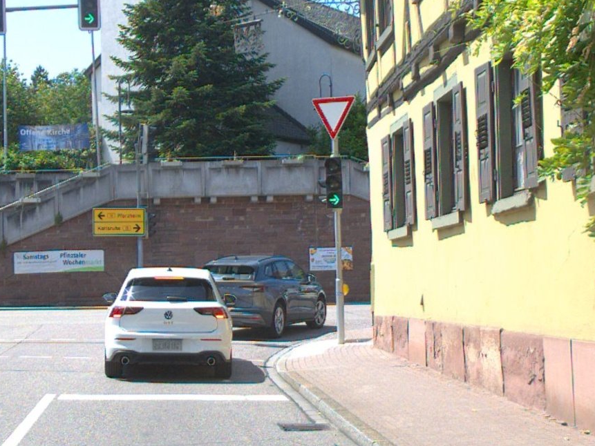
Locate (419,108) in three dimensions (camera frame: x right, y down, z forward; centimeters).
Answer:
(163, -147, 1520)

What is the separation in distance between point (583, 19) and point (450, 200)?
23.9ft

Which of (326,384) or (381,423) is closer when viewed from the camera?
(381,423)

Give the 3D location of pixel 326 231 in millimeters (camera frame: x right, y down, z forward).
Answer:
(1132, 317, 44353)

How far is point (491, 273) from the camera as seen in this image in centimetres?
1207

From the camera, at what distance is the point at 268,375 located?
15232 mm

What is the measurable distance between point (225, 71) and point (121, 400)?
39042 millimetres

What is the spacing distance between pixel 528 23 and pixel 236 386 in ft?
27.1

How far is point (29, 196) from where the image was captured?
140ft

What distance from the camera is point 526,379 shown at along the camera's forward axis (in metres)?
10.9

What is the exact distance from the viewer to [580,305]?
31.3ft

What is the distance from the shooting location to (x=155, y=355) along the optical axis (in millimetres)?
14469

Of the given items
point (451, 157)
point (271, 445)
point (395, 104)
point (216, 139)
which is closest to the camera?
point (271, 445)

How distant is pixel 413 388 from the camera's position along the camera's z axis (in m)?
12.4

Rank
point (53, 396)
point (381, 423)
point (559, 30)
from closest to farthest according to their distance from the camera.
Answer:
point (559, 30) < point (381, 423) < point (53, 396)

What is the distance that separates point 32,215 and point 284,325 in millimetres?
22458

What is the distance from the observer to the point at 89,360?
17408 millimetres

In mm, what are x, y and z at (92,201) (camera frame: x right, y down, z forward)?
(-7964, -828, 43117)

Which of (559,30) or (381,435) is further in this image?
(381,435)

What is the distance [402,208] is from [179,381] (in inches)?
180

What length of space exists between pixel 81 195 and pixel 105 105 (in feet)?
56.2

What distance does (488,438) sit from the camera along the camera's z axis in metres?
8.94

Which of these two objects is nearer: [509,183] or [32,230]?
[509,183]
